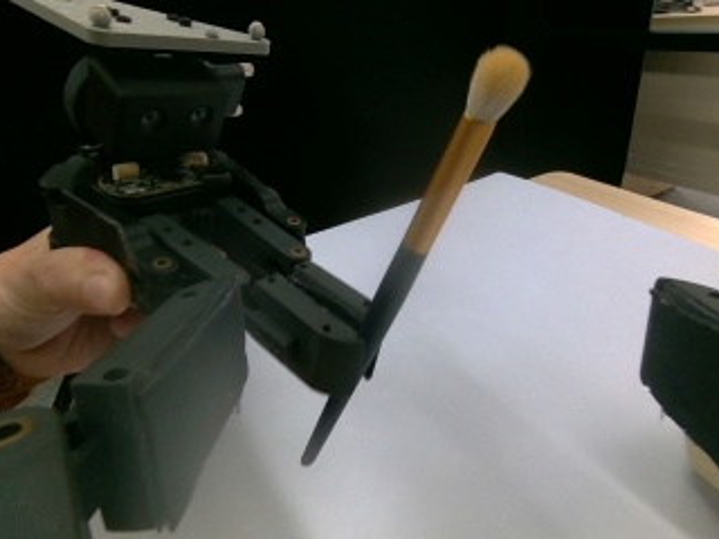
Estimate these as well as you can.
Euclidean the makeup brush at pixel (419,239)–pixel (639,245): 37.3 cm.
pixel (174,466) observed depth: 7.1 cm.
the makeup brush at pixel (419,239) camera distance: 12.0 cm.
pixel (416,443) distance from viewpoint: 27.4 cm.
